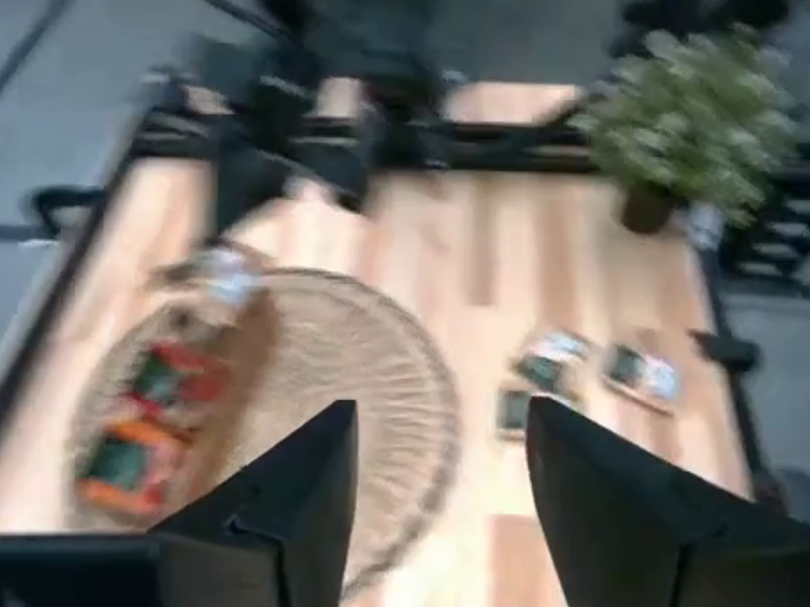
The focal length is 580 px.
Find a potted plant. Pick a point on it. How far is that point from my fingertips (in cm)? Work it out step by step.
Where the fingertips would meet: at (446, 427), depth ≈ 11.0 cm
Potted plant: at (687, 124), depth ≈ 51.6 cm
Ahead = object depth − fingertip depth = 51.6 − 11.0 = 40.6 cm
Right of the fingertips ≈ 25.6 cm
Down from the fingertips ≈ -20.2 cm
Total distance = √(ahead² + right² + down²) = √(40.6² + 25.6² + (-20.2)²) = 52.1 cm
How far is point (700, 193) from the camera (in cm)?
55.7
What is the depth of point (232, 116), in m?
0.401
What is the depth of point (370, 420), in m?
0.563
